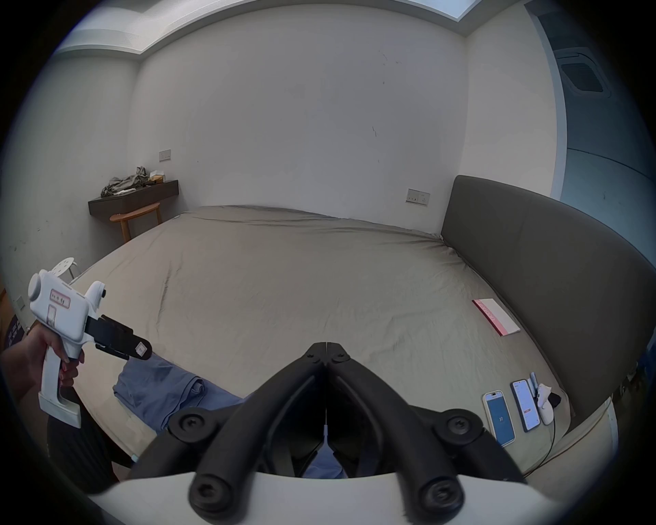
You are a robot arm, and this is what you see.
Input: Determine the distance from the surface at [298, 239] to the surface at [446, 137]. Report lengths in cm.
Output: About 127 centimetres
Input: Looking at this photo, is the surface at [429, 269] farther from the camera than the surface at [375, 363]? (yes/no)
Output: Yes
Input: If I'm looking through this camera, how far away is the surface at [446, 137] (cm)?
Output: About 104 centimetres
